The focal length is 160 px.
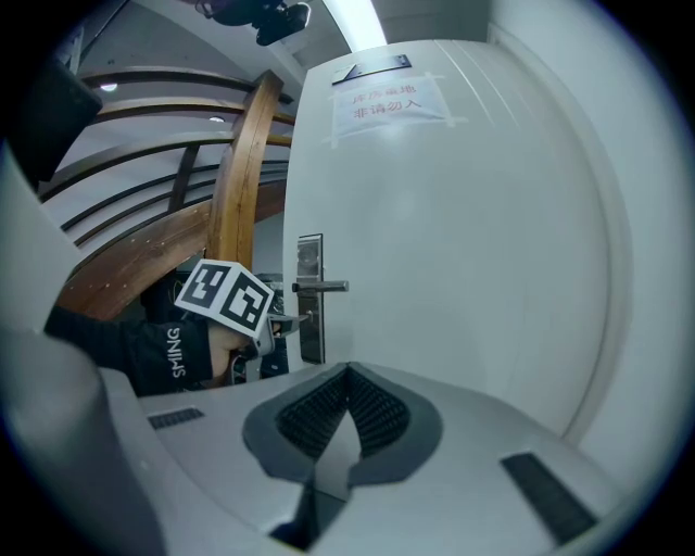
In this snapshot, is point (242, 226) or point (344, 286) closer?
point (344, 286)

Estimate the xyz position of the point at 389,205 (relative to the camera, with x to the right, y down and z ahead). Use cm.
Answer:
(8.2, -15.1, 31.6)

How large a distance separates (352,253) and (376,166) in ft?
0.675

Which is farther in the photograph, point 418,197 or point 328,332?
point 328,332

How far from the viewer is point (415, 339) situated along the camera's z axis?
301 millimetres

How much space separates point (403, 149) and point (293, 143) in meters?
0.328

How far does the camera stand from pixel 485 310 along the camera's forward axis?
0.838 feet

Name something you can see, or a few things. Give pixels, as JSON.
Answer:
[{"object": "paper notice", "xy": [386, 103]}]

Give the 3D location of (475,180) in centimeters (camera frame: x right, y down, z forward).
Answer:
(25.5, -20.0, 25.5)

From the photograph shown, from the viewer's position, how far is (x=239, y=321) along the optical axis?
15.0 centimetres

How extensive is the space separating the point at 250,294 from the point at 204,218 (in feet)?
2.186

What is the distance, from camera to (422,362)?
0.294 m

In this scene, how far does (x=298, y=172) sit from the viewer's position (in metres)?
0.391

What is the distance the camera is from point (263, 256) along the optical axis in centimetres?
208.6

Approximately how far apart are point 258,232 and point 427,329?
2361mm

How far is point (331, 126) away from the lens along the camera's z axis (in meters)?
0.358

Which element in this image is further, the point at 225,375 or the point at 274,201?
the point at 274,201

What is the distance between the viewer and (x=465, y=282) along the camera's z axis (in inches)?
10.63
